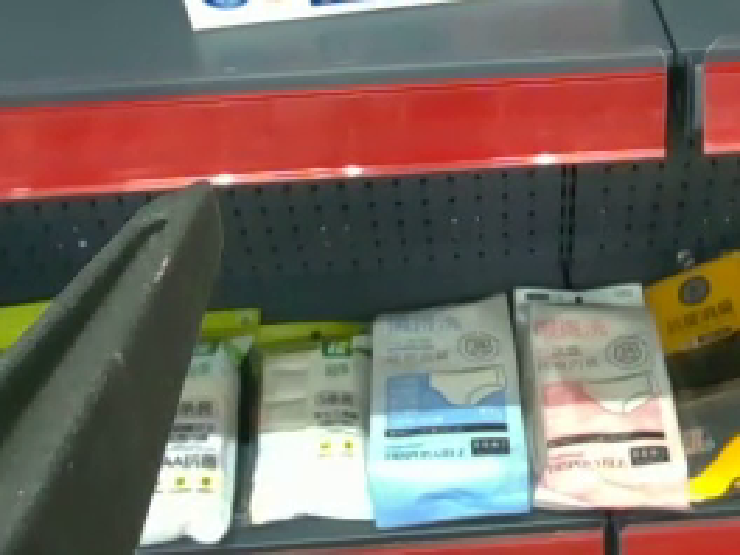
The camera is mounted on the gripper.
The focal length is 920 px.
[request] Confirm or deny: the hanging packets is wider than 20 centimetres.
[reply] no
[request] At what distance from the camera does the hanging packets appear? I need it in centimetres. No need to be exact.
[reply] 72 centimetres
